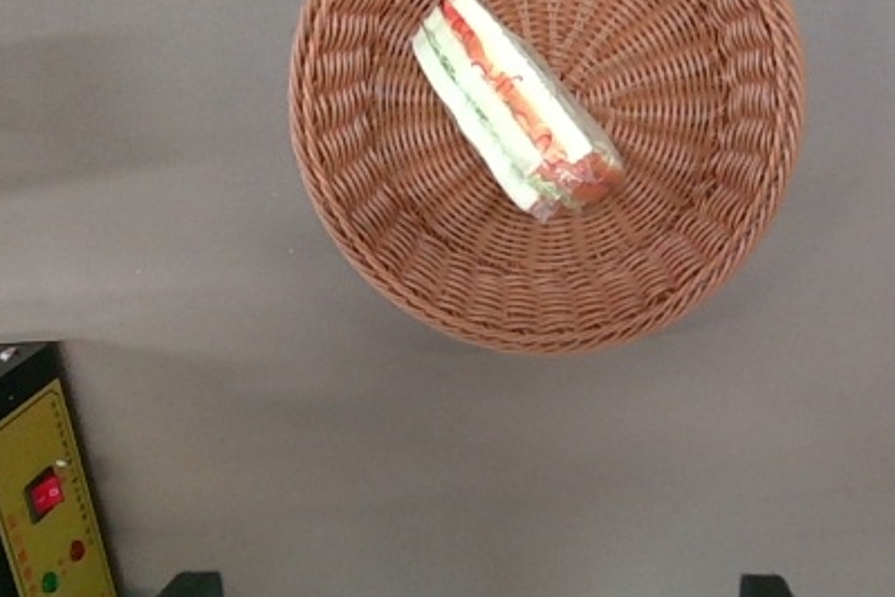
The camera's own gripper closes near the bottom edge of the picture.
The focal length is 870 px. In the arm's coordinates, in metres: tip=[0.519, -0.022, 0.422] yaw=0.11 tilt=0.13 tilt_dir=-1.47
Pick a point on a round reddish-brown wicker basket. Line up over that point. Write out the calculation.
Round reddish-brown wicker basket: at (707, 212)
Where the gripper would land: (531, 200)
Gap right in the picture ≈ 0.110 m
Gap up in the picture ≈ -0.004 m
Picture right, in the arm's axes = (cos(yaw), sin(yaw)) = (cos(0.11), sin(0.11)) = (0.994, 0.110)
Picture up, in the arm's axes = (-sin(yaw), cos(yaw)) = (-0.110, 0.994)
Move = gap right × picture right + gap up × picture up = 0.110 × (0.994, 0.110) + (-0.004) × (-0.110, 0.994) = (0.110, 0.008) m
New position = tip + move = (0.519, -0.022) + (0.110, 0.008) = (0.629, -0.014) m
Length of the move = √(0.110² + 0.008²) = 0.110 m
Lined up to begin with (within 0.02 m)? 0.110 ≥ 0.02, so no
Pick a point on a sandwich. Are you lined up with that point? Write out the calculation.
Sandwich: at (510, 102)
Where the gripper would land: (531, 200)
Gap right in the picture ≈ -0.008 m
Gap up in the picture ≈ 0.068 m
Picture right, in the arm's axes = (cos(yaw), sin(yaw)) = (cos(0.11), sin(0.11)) = (0.994, 0.110)
Picture up, in the arm's axes = (-sin(yaw), cos(yaw)) = (-0.110, 0.994)
Move = gap right × picture right + gap up × picture up = -0.008 × (0.994, 0.110) + 0.068 × (-0.110, 0.994) = (-0.015, 0.067) m
New position = tip + move = (0.519, -0.022) + (-0.015, 0.067) = (0.504, 0.045) m
Length of the move = √((-0.015)² + 0.067²) = 0.069 m
Lined up (within 0.02 m)? 0.069 ≥ 0.02, so no
